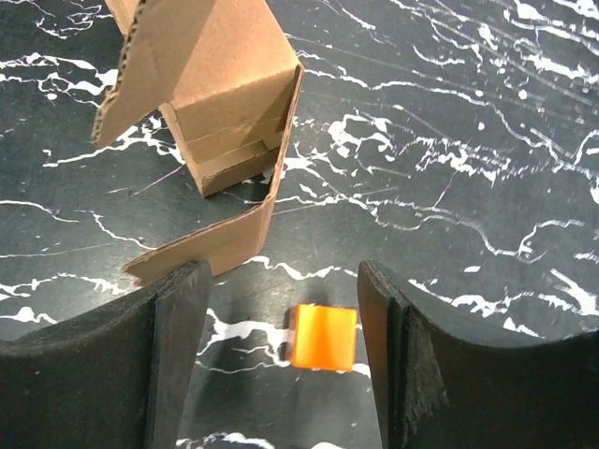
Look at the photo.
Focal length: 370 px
Input: distance from camera to the spot at (279, 281)?
Output: 20.4 cm
Input: How far is the spot at (567, 164) from where the picture was taken?
Output: 25.8 cm
Input: In the actual world, the spot at (461, 431) is how far from the spot at (567, 164)?
Output: 26.5 cm
Input: the spot at (260, 391) or the spot at (531, 183) nearer to camera
Output: the spot at (260, 391)
Input: Based on this photo, what's the distance between the spot at (279, 281) and the spot at (260, 391)?
Output: 5.7 cm
